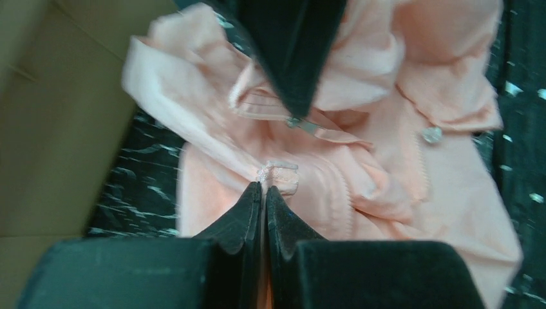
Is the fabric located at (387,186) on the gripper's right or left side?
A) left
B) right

B) right

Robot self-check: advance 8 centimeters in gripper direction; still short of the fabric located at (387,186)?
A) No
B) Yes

A) No

